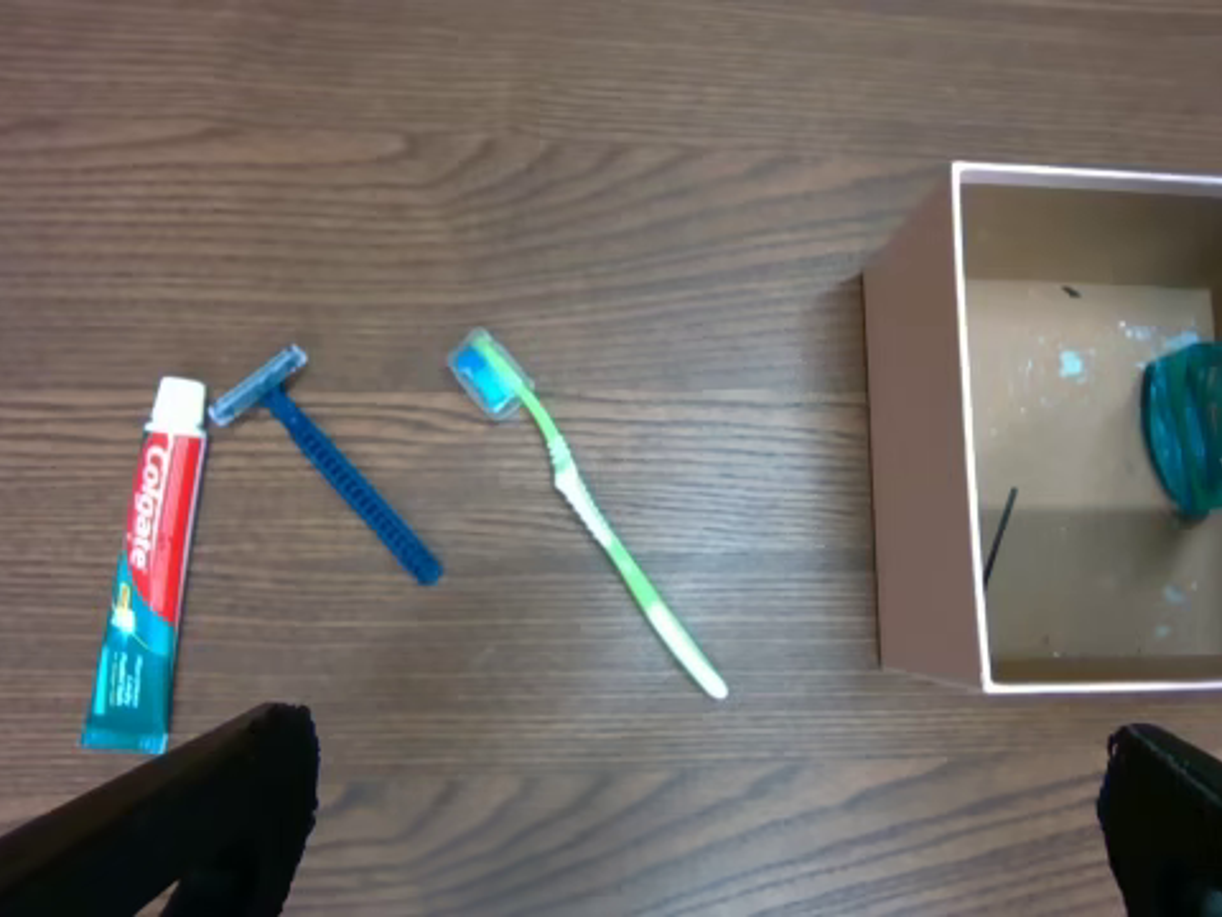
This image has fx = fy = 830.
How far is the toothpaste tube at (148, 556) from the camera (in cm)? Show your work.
Physical size: about 14.5 cm
Opposite edges: (123, 750), (171, 378)
Size in pixels = sqrt((171 - 123)^2 + (750 - 378)^2) = 375 px
Depth = focal length * physical size / size in pixels = 830 * 14.5 / 375 = 32.1 cm
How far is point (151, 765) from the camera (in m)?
0.075
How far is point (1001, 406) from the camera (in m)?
0.391
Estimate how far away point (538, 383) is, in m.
0.366
